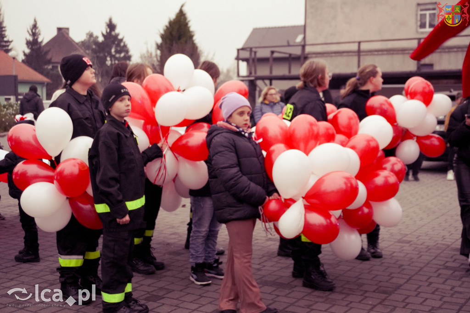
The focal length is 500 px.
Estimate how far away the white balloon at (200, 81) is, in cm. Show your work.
Edge pixels: (190, 81), (214, 88)
Physical span ≈ 24.9 cm
Apparent span = √((214 − 190)² + (88 − 81)²) = 25 px
Distance from the camera = focal length × physical span ÷ apparent span = 500 × 24.9 ÷ 25 = 498.0 cm
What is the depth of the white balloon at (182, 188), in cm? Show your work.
Edge pixels: (174, 180), (189, 197)
Physical span ≈ 23.2 cm
Apparent span = √((189 − 174)² + (197 − 180)²) = 23 px
Distance from the camera = focal length × physical span ÷ apparent span = 500 × 23.2 ÷ 23 = 504.3 cm
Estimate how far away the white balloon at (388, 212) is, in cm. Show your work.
Edge pixels: (373, 212), (402, 212)
Physical span ≈ 27.6 cm
Apparent span = 402 − 373 = 29 px
Distance from the camera = focal length × physical span ÷ apparent span = 500 × 27.6 ÷ 29 = 475.9 cm
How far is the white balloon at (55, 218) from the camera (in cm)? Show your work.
Edge pixels: (39, 228), (71, 209)
Physical span ≈ 31.4 cm
Apparent span = √((71 − 39)² + (228 − 209)²) = 37 px
Distance from the camera = focal length × physical span ÷ apparent span = 500 × 31.4 ÷ 37 = 424.3 cm
